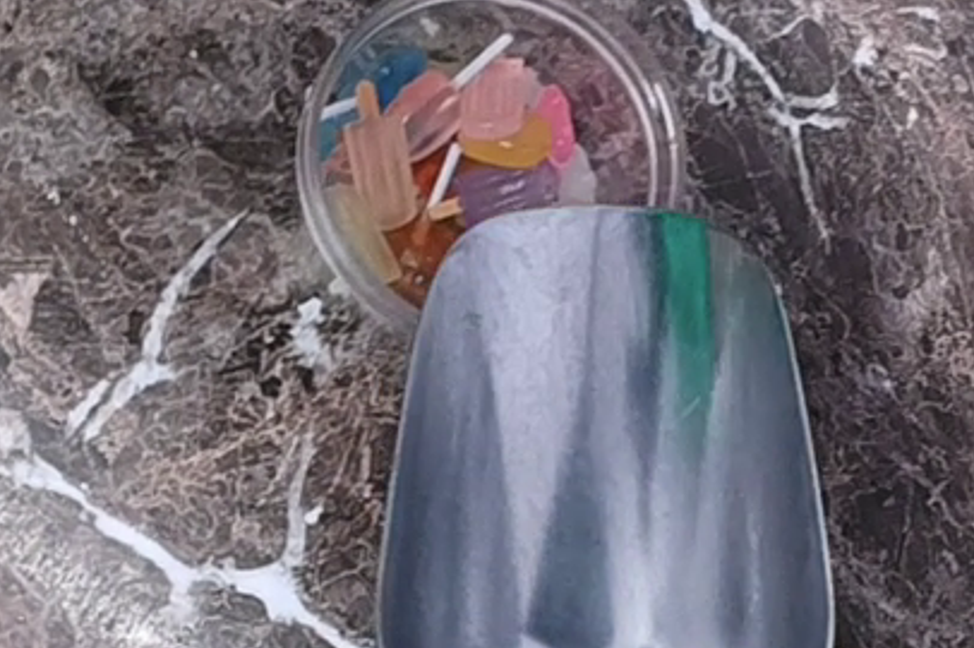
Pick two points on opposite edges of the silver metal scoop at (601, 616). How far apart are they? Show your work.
Actual size ≈ 6.0 cm
Edges: (380, 616), (831, 616)
Size in the image = 831 - 380 = 451 px
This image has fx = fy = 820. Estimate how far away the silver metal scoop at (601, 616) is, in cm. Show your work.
Depth = focal length × actual size / size in the image = 820 × 6.0 / 451 = 10.9 cm
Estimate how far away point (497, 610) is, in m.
0.103
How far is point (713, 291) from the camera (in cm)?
12.7
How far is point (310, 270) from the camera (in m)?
0.204
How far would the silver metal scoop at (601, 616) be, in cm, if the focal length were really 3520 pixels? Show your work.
Depth = focal length × actual size / size in the image = 3520 × 6.0 / 451 = 46.8 cm
